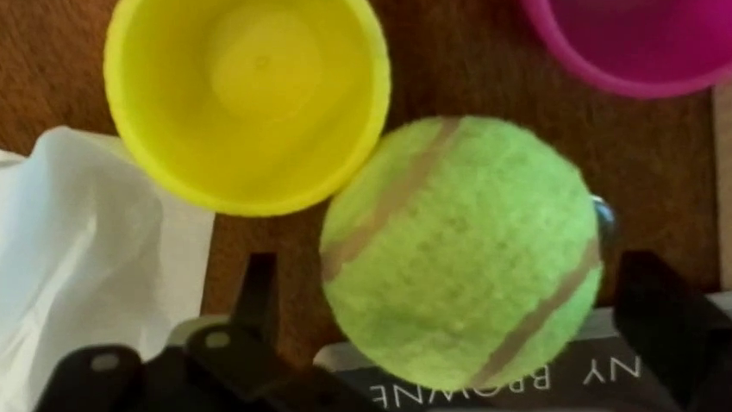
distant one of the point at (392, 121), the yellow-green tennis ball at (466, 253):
the point at (392, 121)
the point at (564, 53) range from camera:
13 centimeters
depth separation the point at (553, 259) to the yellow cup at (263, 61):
3 centimeters
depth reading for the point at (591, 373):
19 centimeters
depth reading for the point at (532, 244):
12 centimeters
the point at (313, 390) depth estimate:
9 centimeters
